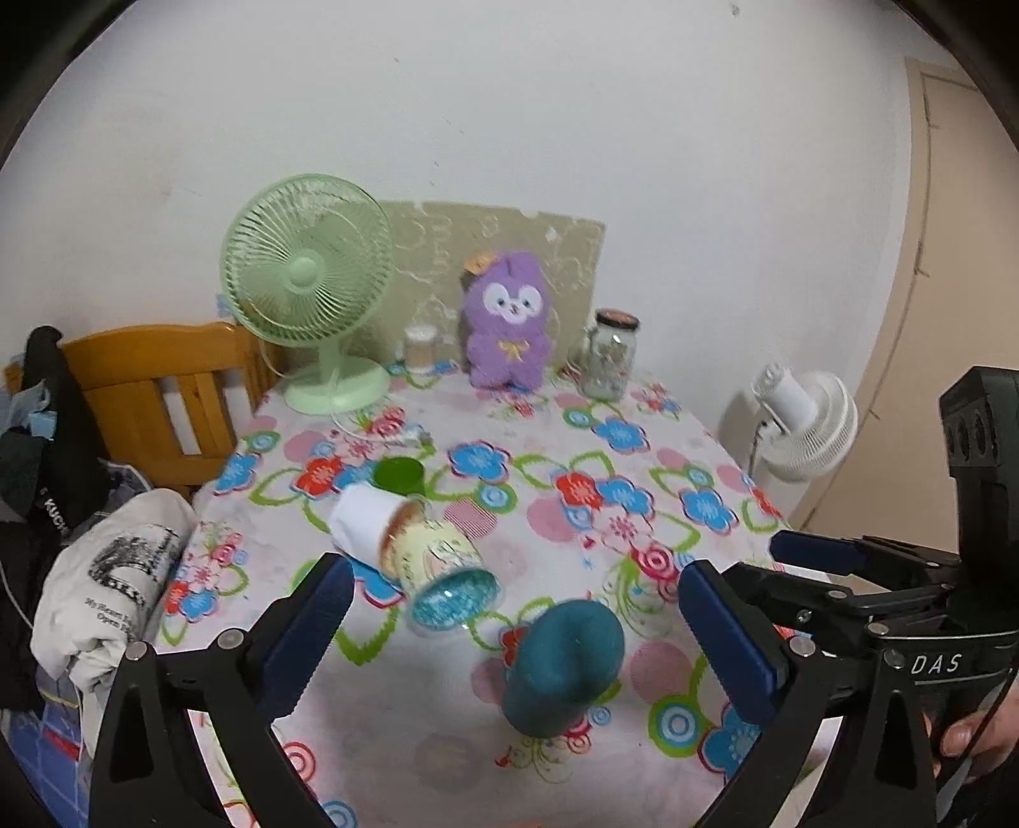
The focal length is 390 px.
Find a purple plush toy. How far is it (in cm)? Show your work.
Location: (507, 303)
Endpoints: (468, 323), (546, 319)
Apparent size = sqrt((546 - 468)**2 + (323 - 319)**2) = 78 px
Real size ~ 12.3 cm
Depth = focal length * real size / apparent size = 390 * 12.3 / 78 = 61.5 cm
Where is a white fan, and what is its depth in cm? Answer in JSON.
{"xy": [808, 432], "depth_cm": 69.3}
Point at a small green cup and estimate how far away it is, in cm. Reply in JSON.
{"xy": [401, 476], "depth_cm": 36.9}
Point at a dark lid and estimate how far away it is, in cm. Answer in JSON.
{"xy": [610, 317], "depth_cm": 56.8}
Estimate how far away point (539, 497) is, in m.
0.43
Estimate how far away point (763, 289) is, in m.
0.73
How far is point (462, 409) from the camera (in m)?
0.56
